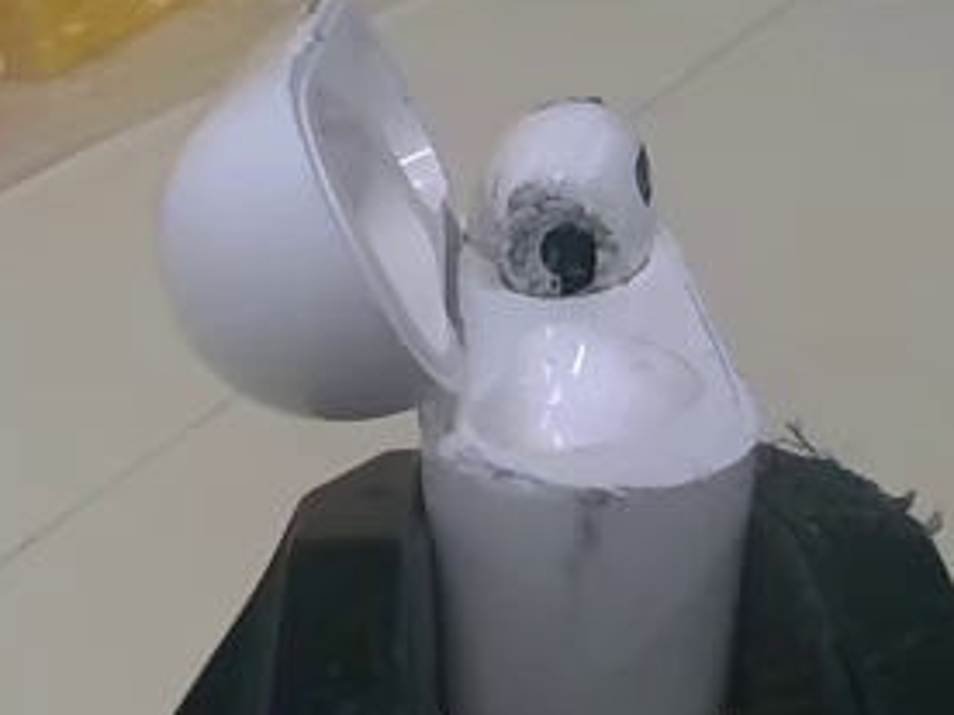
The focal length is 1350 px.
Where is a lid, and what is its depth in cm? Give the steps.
Pixel: (312, 236)
Opposite edges: (239, 82), (387, 413)
Size in pixels = √((387 − 239)² + (413 − 82)²) = 363 px
Physical size ≈ 2.1 cm
Distance = focal length × physical size / size in pixels = 1350 × 2.1 / 363 = 7.8 cm
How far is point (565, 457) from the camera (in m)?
0.073
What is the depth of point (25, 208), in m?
0.406
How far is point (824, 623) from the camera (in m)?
0.069
